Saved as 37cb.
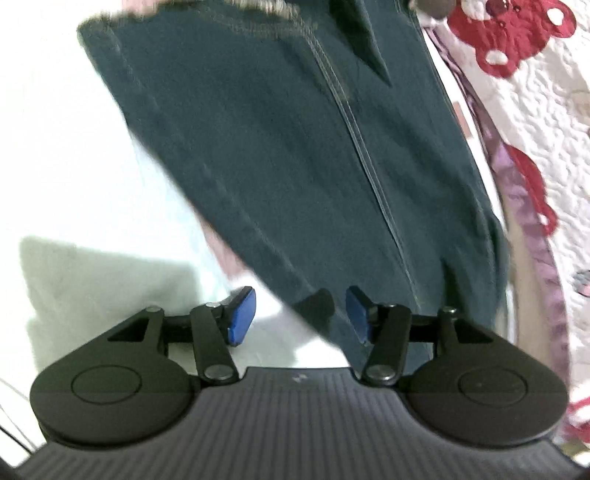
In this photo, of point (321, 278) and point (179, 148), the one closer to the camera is point (179, 148).
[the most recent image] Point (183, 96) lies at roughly 14.1 centimetres from the camera.
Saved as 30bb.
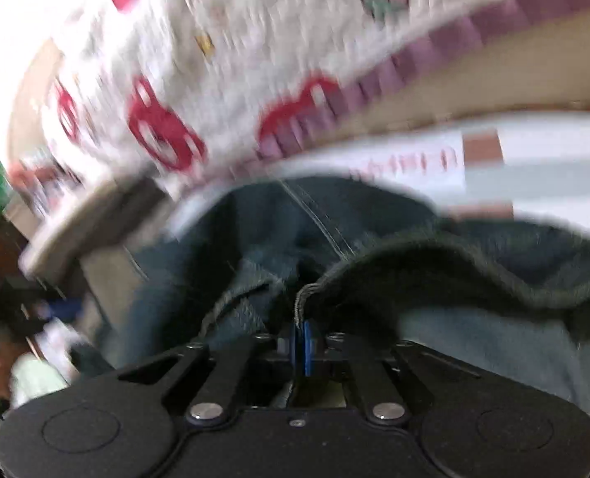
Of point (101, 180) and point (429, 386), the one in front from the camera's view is point (429, 386).
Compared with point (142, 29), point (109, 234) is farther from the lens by 11.7 centimetres.
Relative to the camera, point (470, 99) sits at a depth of 31.1 centimetres.
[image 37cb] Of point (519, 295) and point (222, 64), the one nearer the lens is point (222, 64).
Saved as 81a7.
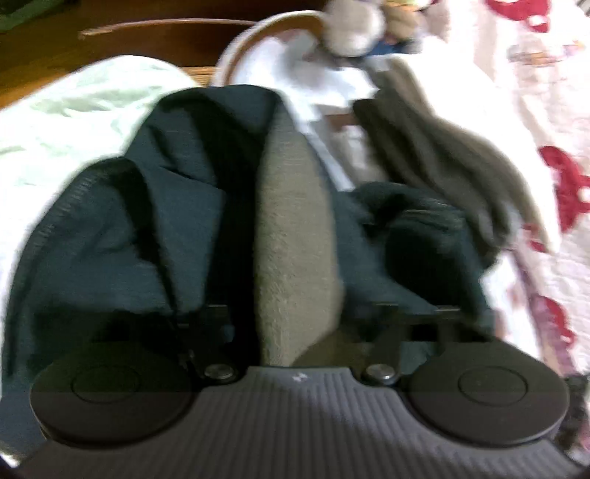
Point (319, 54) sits 42.3 centimetres from the camera.
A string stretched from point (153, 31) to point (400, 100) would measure 31.1 centimetres.
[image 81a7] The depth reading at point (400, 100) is 27.6 centimetres.
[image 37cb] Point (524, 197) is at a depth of 38.0 centimetres.
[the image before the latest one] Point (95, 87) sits 57.4 centimetres from the camera.
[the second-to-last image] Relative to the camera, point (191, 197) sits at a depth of 66.5 centimetres.
